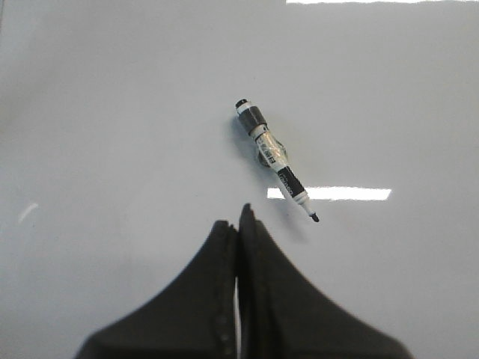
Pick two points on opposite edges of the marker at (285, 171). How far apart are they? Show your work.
Real span ~ 13.6 cm
Edge pixels: (240, 101), (317, 221)
Span in the image = sqrt((317 - 240)**2 + (221 - 101)**2) = 143 px
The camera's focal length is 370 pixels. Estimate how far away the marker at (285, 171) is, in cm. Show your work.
Depth = focal length * real span / span in the image = 370 * 13.6 / 143 = 35.2 cm
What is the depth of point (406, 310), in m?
0.349
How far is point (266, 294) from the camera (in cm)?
7.7
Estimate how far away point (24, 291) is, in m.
0.350
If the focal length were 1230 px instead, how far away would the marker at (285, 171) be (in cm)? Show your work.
Depth = focal length * real span / span in the image = 1230 * 13.6 / 143 = 117.0 cm
